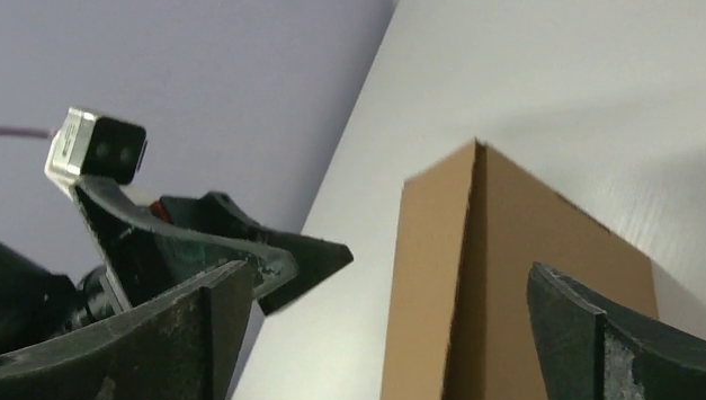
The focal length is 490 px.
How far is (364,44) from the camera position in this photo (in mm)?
846

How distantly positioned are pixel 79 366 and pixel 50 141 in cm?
64.4

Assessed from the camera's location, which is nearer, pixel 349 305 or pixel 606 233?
pixel 606 233

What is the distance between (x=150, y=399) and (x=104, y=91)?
0.645 metres

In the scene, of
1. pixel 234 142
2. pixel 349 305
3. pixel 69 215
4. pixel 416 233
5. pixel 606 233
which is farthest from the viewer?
pixel 234 142

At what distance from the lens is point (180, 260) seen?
261 mm

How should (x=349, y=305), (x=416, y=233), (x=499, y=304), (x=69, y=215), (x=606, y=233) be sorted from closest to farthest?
(x=499, y=304), (x=416, y=233), (x=606, y=233), (x=349, y=305), (x=69, y=215)

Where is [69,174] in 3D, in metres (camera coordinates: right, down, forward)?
(-0.164, -0.015, 0.303)

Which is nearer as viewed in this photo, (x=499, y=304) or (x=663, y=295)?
(x=499, y=304)

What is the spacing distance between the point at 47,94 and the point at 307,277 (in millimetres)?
469

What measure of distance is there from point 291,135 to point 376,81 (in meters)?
0.159

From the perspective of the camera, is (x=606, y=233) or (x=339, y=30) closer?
(x=606, y=233)

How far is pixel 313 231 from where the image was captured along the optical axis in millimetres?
723

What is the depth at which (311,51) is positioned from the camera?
31.28 inches

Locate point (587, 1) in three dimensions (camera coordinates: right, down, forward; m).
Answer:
(0.234, -0.198, 0.468)

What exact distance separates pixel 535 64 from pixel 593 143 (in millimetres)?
133

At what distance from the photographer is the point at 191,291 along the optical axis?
0.119 metres

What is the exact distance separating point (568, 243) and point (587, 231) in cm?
2.8

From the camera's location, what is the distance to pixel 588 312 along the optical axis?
9.4 centimetres

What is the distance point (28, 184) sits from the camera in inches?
24.48

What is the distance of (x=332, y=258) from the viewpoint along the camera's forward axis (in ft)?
1.100

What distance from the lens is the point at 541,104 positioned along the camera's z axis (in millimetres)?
463

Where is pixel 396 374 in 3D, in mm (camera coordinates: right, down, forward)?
(19, 76, 211)
